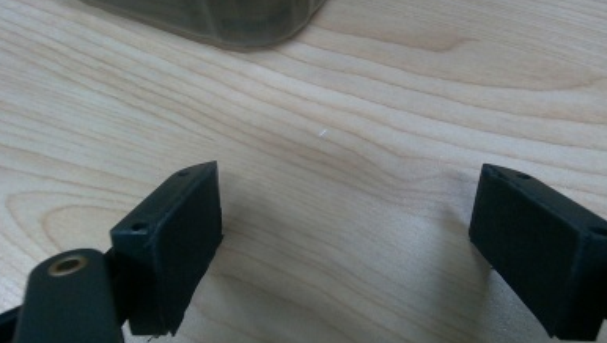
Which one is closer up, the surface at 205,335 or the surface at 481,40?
The surface at 205,335
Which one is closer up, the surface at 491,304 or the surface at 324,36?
The surface at 491,304
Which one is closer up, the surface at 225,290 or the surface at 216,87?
The surface at 225,290
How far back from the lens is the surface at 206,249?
8.3 cm
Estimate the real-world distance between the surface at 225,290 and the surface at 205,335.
1.2 cm
